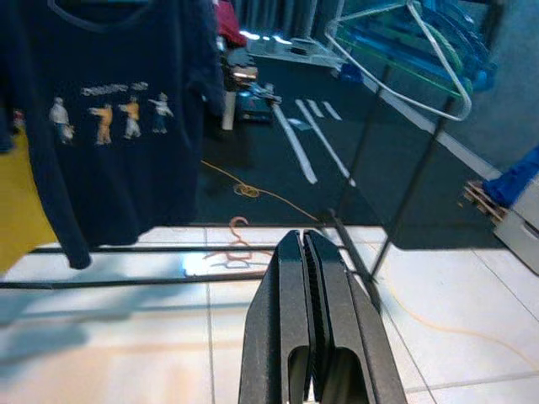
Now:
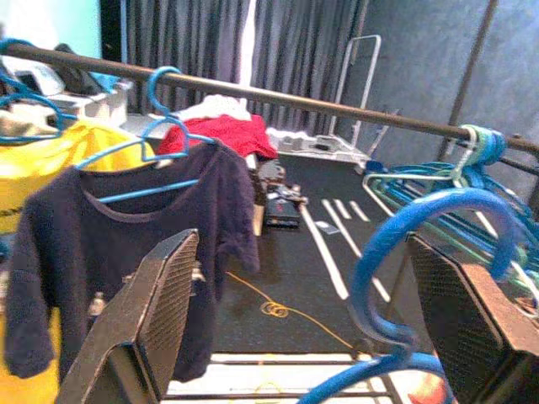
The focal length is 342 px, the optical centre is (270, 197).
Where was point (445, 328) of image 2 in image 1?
on the gripper
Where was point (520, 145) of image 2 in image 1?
out of view
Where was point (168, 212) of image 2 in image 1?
[124, 26]
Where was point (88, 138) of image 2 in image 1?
out of view
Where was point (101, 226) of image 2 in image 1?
[54, 30]
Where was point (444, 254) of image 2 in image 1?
on the gripper
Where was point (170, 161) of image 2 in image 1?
out of view
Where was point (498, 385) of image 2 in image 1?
on the gripper
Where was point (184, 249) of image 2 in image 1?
on the gripper
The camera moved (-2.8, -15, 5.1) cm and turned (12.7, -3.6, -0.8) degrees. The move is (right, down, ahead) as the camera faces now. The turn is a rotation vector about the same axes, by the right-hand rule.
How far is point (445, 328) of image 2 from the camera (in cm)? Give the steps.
Same point in image 1: it moves with the camera, so can't triangulate
Depth by eye ≈ 8.4 cm
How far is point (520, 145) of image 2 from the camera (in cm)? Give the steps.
Same point in image 1: out of view, so can't triangulate
Depth by eye ≈ 50.1 cm
